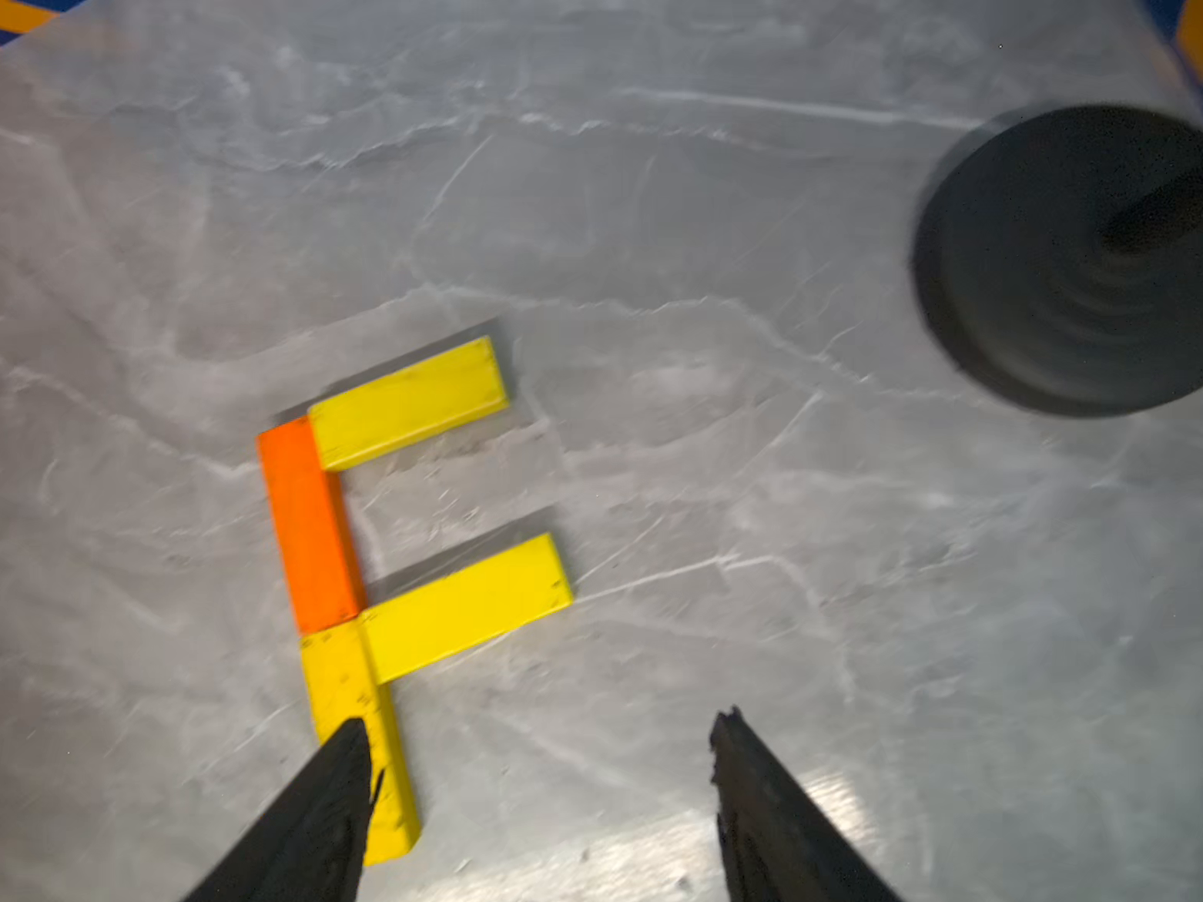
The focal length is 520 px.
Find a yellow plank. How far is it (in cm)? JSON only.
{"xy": [438, 393], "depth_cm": 23.2}
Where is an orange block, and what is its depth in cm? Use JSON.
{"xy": [325, 585], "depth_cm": 23.1}
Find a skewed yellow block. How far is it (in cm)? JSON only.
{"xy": [346, 695], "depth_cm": 22.3}
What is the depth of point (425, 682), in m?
0.233
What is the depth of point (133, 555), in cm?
26.5
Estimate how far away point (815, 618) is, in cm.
21.0
